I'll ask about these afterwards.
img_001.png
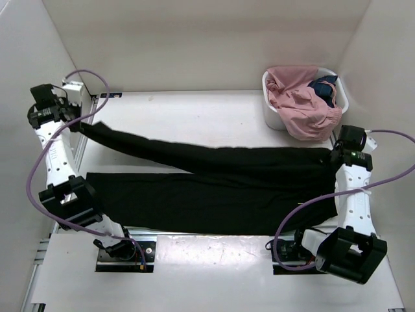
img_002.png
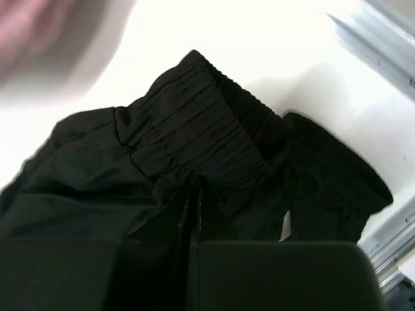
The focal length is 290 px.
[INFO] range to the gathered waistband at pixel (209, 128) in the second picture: 4.9 inches.
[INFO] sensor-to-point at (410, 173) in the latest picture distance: 10.5 inches.
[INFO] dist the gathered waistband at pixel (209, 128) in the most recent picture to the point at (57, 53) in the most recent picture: 10.1 inches.
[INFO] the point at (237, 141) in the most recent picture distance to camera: 5.0 inches.
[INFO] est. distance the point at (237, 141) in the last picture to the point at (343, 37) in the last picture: 7.9 inches.
